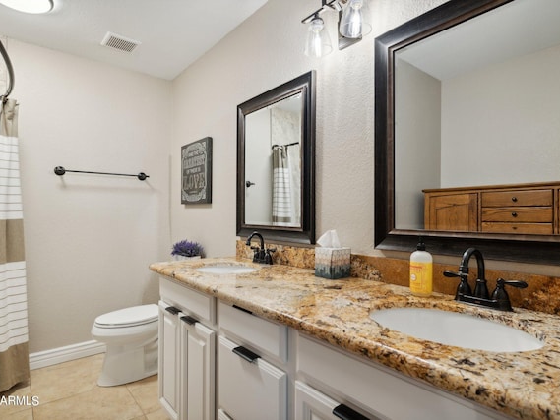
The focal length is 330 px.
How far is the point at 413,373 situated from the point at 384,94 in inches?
42.9

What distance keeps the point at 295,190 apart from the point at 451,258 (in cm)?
86

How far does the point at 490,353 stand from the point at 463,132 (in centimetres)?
76

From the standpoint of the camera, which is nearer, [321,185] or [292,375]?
[292,375]

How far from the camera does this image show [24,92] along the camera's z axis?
8.23 feet

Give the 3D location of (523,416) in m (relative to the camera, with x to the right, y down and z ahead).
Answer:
(0.37, 0.31, 0.50)

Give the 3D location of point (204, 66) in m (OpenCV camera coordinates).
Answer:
(-0.62, -1.17, 2.70)

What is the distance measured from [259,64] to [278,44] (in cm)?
20

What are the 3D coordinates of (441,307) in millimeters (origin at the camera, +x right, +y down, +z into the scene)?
(494, 298, 1006)

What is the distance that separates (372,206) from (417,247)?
0.30 metres

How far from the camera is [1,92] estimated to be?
93.8 inches

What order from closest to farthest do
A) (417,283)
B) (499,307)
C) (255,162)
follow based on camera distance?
1. (499,307)
2. (417,283)
3. (255,162)

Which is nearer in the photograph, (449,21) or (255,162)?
(449,21)

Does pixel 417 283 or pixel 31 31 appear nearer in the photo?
pixel 417 283

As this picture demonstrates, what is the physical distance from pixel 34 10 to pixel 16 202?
1.25 metres

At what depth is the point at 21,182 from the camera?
2.49 meters

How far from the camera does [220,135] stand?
2.48 meters

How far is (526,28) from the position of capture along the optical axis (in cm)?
101

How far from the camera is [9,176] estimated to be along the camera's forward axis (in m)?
2.27

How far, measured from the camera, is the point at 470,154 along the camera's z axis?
111cm

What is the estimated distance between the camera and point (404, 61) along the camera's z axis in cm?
132

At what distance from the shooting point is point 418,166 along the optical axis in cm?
126

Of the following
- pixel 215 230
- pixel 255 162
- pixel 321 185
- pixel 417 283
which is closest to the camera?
pixel 417 283
